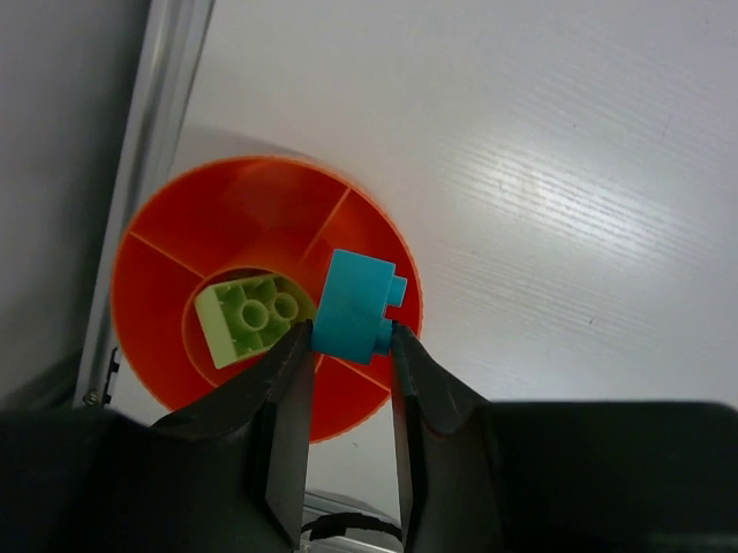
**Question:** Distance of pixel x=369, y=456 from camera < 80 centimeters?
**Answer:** yes

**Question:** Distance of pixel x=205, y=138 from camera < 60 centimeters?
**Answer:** yes

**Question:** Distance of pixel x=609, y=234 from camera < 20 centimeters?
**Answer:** no

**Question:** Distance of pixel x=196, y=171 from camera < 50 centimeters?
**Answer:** yes

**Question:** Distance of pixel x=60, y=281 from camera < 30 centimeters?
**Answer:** no

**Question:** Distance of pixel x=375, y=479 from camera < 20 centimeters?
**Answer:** no

